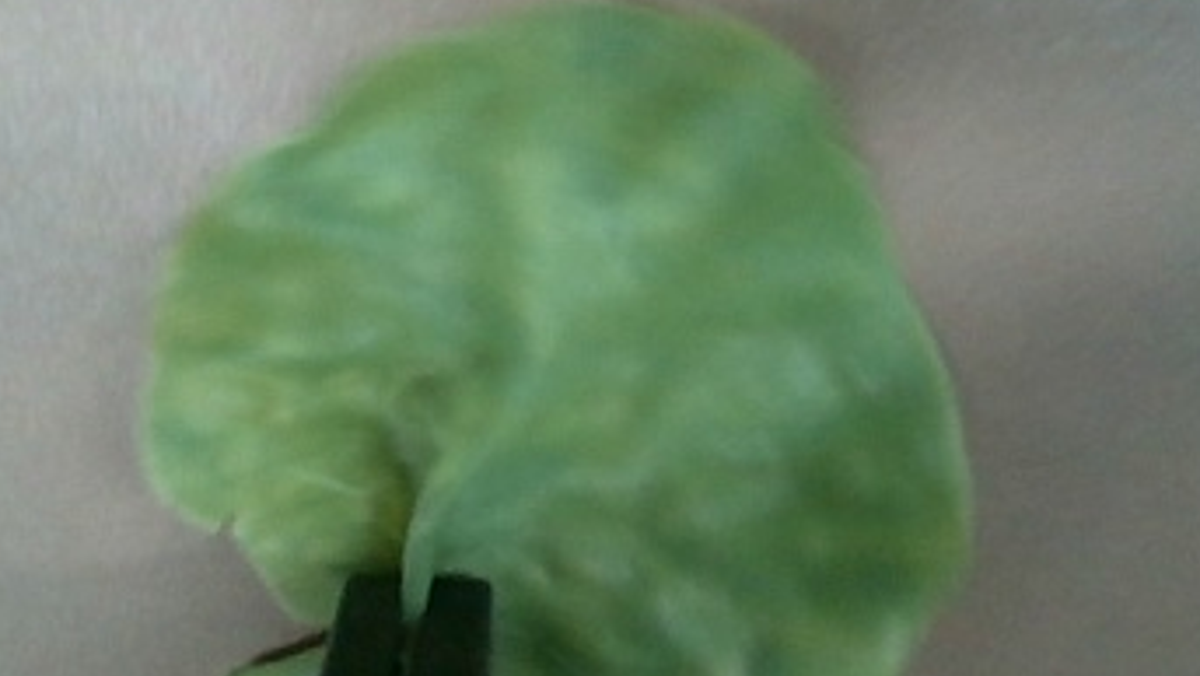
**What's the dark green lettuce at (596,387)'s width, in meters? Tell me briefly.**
For the dark green lettuce at (596,387), the width is 0.096m.

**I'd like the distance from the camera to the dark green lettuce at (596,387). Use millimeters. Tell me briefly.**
The dark green lettuce at (596,387) has a depth from the camera of 153mm.

